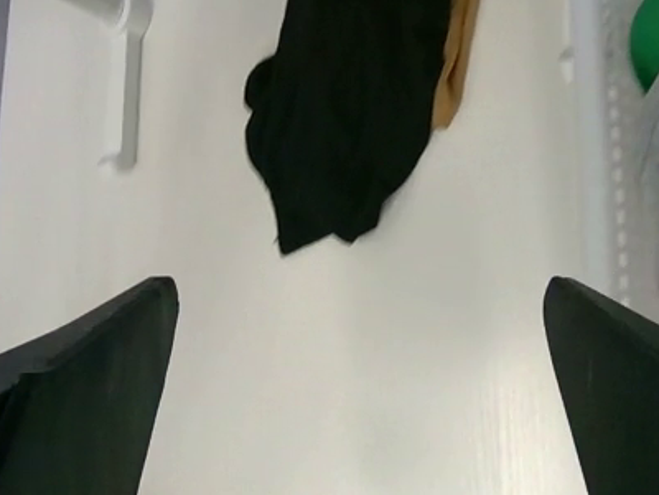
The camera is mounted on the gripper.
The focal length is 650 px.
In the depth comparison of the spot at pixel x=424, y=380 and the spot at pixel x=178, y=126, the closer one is the spot at pixel x=424, y=380.
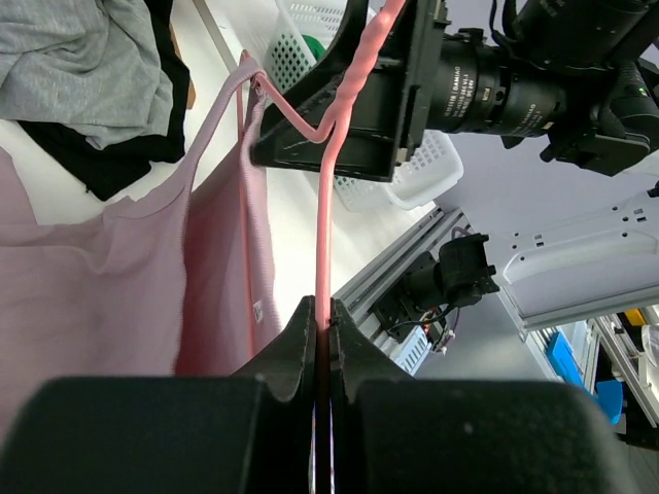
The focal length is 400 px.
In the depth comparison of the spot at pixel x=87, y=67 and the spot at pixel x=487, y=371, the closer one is the spot at pixel x=87, y=67.
